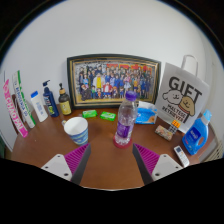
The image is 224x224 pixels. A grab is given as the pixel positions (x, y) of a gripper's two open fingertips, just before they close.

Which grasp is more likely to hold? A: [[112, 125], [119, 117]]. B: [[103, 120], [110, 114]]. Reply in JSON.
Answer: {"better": "B", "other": "misses"}

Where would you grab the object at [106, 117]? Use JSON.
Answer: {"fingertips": [[99, 118], [115, 120]]}

